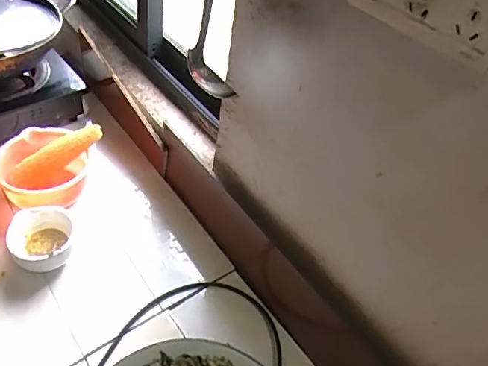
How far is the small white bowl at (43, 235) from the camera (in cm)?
81.0
